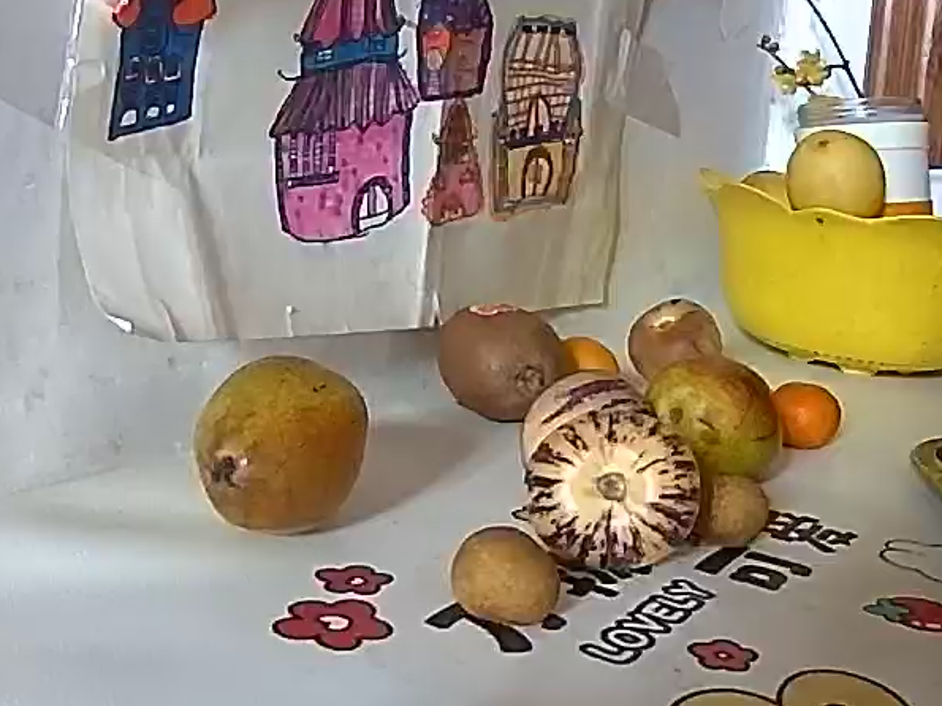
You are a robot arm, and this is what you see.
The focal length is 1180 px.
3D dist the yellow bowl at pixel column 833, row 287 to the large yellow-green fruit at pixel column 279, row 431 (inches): 16
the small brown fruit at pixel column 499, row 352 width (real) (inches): 2
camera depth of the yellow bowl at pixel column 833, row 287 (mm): 647
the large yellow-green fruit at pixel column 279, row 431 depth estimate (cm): 33
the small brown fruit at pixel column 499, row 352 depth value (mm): 491
